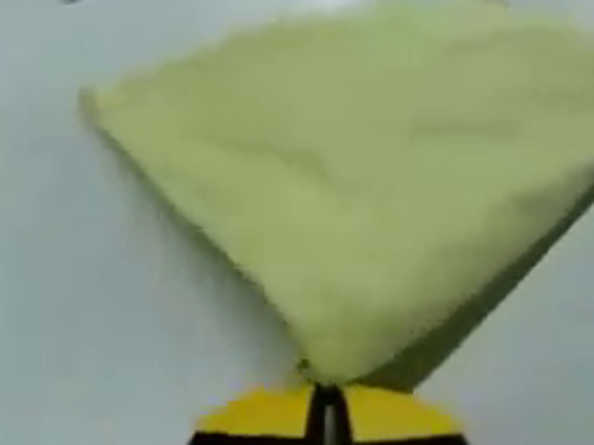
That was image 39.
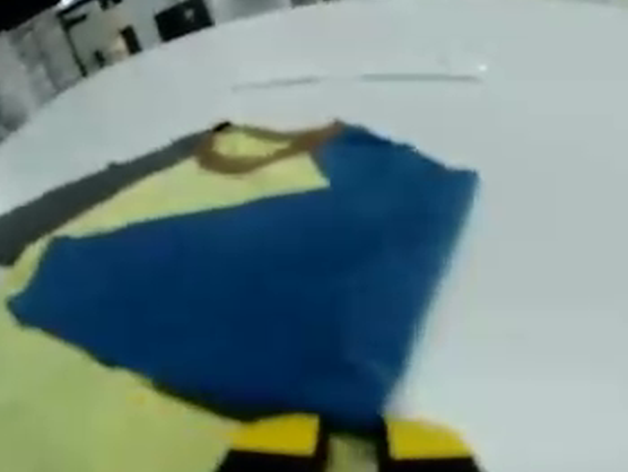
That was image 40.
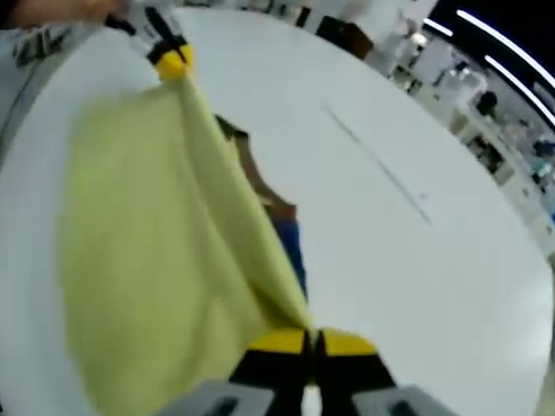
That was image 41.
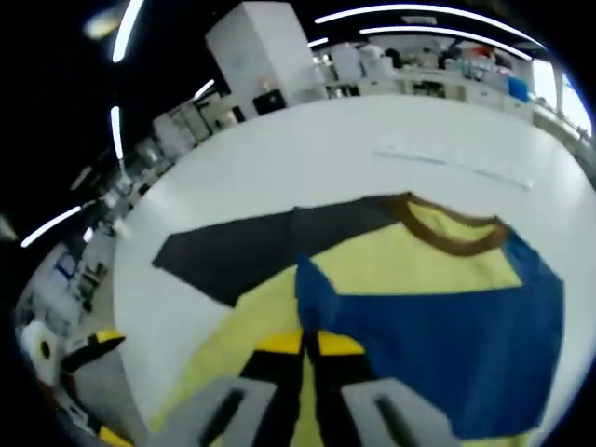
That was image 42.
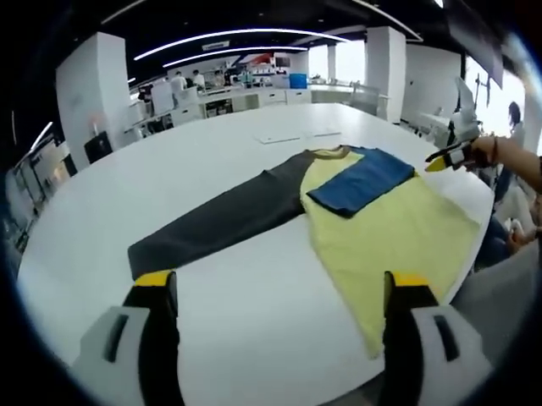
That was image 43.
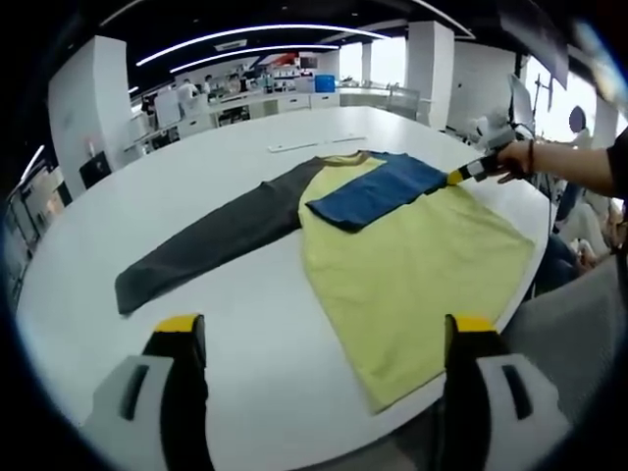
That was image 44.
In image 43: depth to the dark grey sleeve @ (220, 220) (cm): 28.3
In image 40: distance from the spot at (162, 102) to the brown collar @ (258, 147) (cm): 32.1
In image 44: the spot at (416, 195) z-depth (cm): 33.6
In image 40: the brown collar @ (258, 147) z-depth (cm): 28.3
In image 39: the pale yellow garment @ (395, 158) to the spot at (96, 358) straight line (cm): 14.6
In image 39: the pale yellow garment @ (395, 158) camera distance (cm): 21.1
